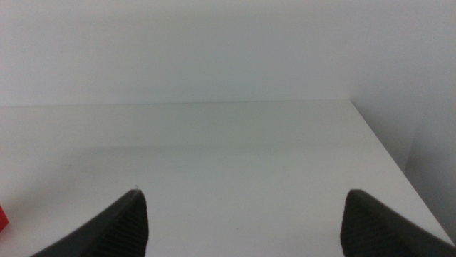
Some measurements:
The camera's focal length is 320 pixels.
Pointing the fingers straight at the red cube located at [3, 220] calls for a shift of 25.8 cm to the left and 15.0 cm down.
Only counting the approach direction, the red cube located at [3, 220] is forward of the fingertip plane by 20.0 cm.
